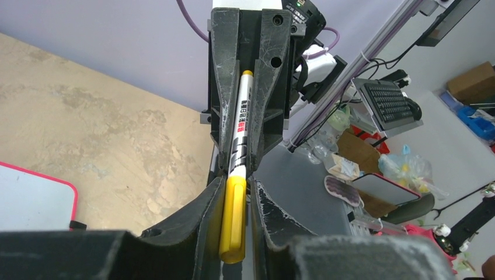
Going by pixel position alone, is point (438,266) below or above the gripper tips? below
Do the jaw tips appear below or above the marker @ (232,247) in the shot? above
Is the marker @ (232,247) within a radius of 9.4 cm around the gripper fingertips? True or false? true
